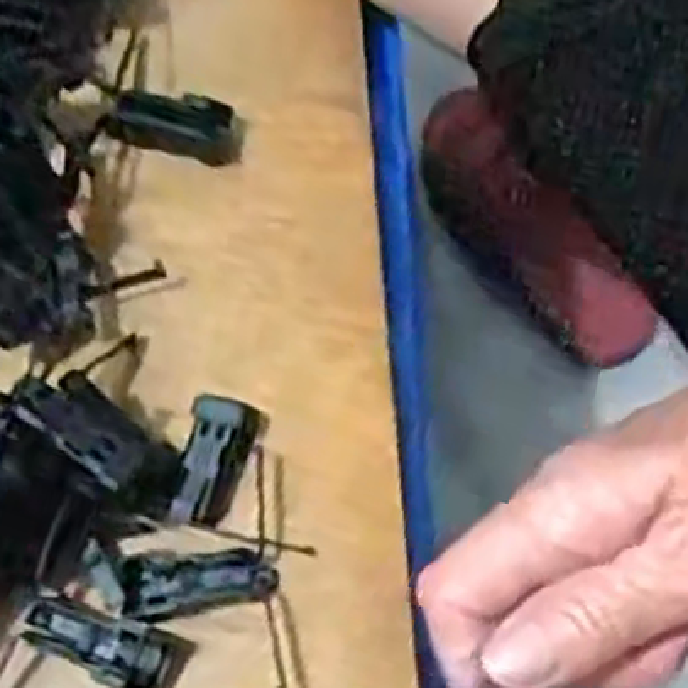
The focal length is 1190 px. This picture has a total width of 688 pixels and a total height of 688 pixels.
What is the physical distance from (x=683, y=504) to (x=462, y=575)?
57mm

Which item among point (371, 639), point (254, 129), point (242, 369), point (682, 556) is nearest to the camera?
point (682, 556)

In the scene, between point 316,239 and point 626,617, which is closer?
point 626,617

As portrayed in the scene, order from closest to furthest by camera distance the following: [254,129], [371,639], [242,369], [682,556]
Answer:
[682,556], [371,639], [242,369], [254,129]

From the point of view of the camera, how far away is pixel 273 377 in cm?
43.1

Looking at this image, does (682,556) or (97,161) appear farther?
(97,161)

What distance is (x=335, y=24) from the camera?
19.57 inches

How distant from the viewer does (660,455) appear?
264mm

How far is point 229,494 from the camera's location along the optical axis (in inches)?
16.10

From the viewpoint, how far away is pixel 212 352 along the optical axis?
0.439 meters

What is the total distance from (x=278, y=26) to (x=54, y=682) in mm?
273

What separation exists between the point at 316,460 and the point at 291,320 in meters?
0.056

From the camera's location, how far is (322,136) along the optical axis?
47.4cm

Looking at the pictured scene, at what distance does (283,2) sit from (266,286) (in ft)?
0.425

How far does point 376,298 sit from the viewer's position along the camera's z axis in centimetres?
44.0

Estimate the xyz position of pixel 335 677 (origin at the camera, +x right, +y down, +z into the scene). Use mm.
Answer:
(-3, 108, 380)

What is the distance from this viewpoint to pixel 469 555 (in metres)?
0.284

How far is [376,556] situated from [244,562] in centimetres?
4.4

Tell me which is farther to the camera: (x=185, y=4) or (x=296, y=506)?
(x=185, y=4)

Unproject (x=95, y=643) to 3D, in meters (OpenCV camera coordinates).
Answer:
(-0.080, 0.097, 0.384)

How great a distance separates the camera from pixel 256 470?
16.07 inches

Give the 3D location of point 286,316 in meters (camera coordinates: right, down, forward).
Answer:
(-0.020, -0.009, 0.442)

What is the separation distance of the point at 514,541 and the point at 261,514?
0.475ft
